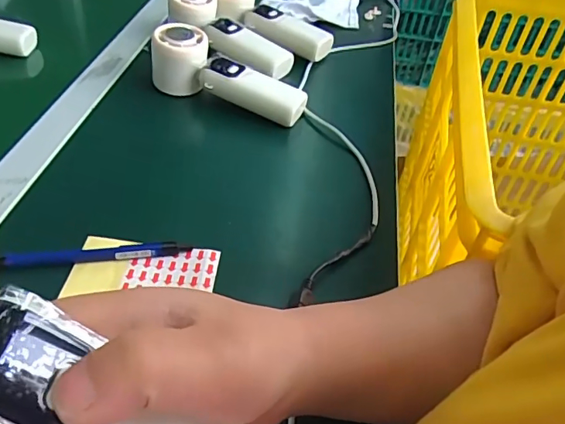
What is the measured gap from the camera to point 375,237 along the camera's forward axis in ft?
1.259

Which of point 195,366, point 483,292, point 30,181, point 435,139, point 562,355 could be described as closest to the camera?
point 195,366

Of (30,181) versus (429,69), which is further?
(429,69)

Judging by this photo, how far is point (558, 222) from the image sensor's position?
214mm

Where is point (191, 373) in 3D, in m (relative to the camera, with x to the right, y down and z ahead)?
(-0.027, 0.047, 0.142)

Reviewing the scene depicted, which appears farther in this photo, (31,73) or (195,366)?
(31,73)

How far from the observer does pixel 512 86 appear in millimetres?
720

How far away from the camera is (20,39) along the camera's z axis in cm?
53.5

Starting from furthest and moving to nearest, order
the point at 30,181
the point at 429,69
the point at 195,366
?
the point at 429,69 > the point at 30,181 > the point at 195,366

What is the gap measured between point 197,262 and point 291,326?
6.22 inches

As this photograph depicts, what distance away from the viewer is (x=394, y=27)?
0.685 metres

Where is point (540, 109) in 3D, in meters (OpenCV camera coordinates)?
(0.364, -0.146, 0.737)

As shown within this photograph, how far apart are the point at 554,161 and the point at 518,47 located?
20.7 centimetres

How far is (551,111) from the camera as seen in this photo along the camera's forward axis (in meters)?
0.734

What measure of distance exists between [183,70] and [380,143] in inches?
8.11

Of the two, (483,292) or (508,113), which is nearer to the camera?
(483,292)

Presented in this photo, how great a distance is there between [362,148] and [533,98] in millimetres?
399

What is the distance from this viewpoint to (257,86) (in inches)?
18.67

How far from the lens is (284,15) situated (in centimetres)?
59.6

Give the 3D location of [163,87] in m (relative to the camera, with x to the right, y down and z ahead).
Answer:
(-0.123, -0.129, 0.499)

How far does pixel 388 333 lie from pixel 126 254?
0.192 meters

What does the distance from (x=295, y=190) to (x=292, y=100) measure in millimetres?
96

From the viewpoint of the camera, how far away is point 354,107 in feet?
1.634
